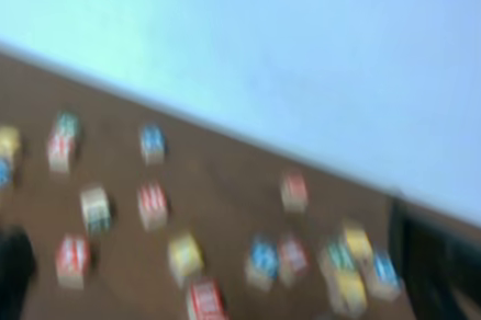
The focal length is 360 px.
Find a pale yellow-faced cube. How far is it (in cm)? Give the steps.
Pixel: (182, 250)
Edges: (170, 264), (200, 255)
Size in pixels = sqrt((200 - 170)**2 + (264 - 255)**2) = 31 px
Real size ~ 3.6 cm
Depth = focal length * real size / size in pixels = 360 * 3.6 / 31 = 41.8 cm
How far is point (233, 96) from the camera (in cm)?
63.7
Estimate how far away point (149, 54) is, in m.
0.657
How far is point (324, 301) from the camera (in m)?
0.434
